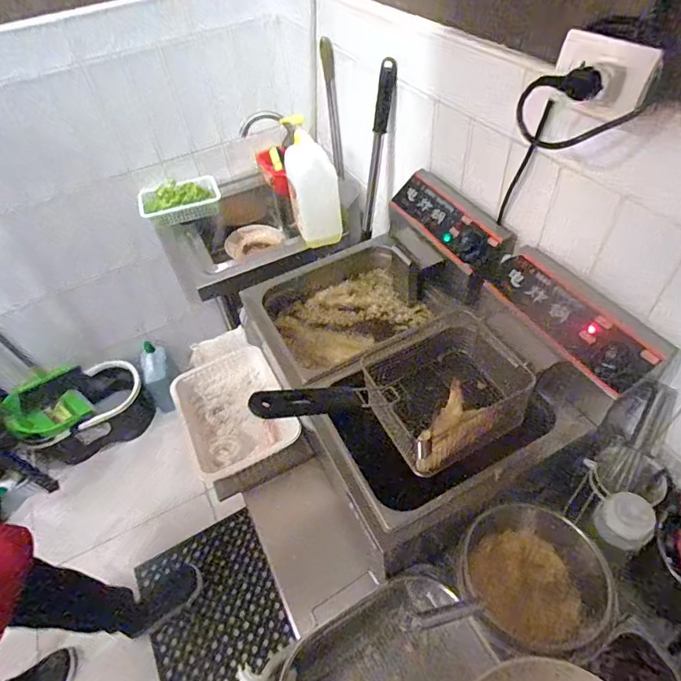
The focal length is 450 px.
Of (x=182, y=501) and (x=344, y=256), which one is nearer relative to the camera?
(x=344, y=256)

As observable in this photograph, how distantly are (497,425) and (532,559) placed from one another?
0.205m

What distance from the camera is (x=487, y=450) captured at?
681mm

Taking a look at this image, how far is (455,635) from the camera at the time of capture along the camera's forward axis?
652 millimetres

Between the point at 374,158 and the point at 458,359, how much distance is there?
0.543 meters

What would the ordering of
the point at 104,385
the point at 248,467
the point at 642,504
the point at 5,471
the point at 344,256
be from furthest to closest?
the point at 104,385
the point at 5,471
the point at 344,256
the point at 248,467
the point at 642,504

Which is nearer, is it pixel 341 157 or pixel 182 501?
pixel 341 157

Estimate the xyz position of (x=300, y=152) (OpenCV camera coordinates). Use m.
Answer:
(-0.103, -0.476, 1.152)

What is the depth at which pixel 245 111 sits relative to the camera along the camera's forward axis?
1.475 m

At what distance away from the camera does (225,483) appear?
837 millimetres

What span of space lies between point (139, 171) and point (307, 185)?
637 millimetres

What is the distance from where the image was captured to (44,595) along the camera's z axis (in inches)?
53.05

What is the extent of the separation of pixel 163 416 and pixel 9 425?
1.816 feet

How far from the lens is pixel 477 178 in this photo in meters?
0.827

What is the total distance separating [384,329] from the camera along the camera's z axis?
90.9 centimetres

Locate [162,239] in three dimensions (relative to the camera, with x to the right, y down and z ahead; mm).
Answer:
(-597, -339, 1524)

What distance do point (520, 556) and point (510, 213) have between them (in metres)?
0.549

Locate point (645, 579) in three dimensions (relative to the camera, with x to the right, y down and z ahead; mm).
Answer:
(450, 353, 671)

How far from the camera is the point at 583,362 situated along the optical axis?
0.646 metres

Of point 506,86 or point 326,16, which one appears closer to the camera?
point 506,86

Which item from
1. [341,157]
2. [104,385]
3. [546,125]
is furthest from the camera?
[104,385]

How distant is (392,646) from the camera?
2.144ft

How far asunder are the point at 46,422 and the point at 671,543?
1.938 meters
